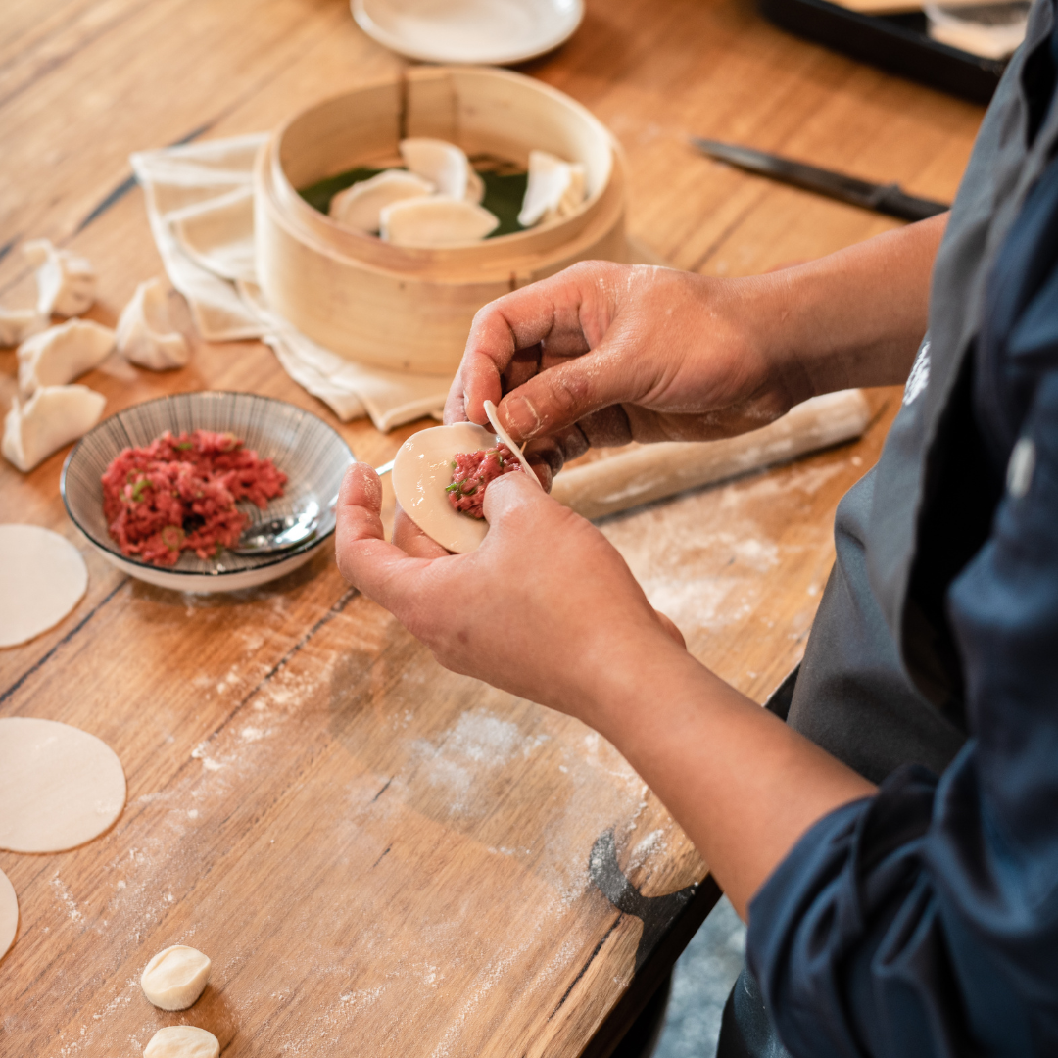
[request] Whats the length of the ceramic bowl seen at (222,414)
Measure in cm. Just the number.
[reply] 15.9
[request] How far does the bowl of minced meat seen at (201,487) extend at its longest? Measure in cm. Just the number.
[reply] 15.7
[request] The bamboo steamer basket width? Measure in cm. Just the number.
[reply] 23.4
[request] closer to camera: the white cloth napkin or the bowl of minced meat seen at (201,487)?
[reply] bowl of minced meat
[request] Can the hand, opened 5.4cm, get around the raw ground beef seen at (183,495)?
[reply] no
